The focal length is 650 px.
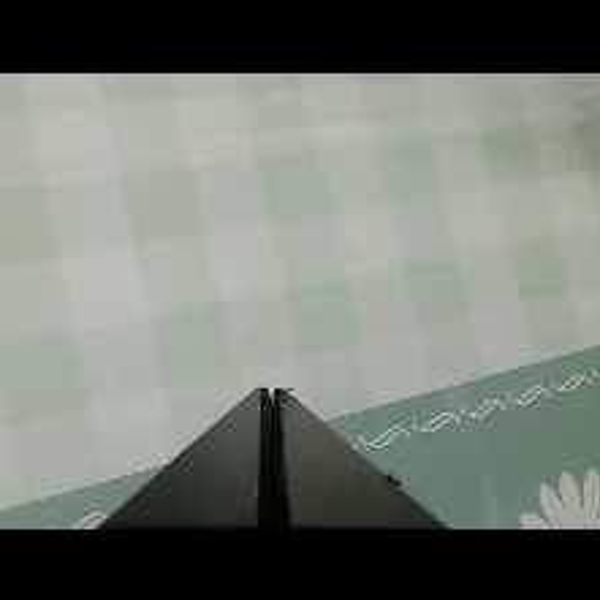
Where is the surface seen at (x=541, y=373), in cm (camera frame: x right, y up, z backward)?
(15.3, -4.6, -41.6)

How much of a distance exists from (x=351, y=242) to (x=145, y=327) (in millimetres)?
129

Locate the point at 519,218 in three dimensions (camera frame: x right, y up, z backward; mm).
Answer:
(142, 53, -425)

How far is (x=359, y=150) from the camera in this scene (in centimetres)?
39.3

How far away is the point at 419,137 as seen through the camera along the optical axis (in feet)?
1.338

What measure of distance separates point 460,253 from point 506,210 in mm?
46

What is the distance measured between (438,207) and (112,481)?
247 mm

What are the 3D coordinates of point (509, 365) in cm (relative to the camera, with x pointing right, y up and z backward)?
(13.0, -4.1, -40.9)

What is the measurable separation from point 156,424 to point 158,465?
0.068 ft

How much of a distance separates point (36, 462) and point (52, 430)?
0.056ft

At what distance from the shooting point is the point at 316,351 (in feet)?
1.207

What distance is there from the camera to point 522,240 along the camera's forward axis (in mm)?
424

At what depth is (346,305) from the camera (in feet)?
1.238

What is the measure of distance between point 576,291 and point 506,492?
0.139 metres

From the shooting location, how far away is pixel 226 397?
1.141ft

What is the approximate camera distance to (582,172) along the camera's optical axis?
447 mm

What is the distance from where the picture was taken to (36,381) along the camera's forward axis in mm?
317

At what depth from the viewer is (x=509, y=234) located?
421mm
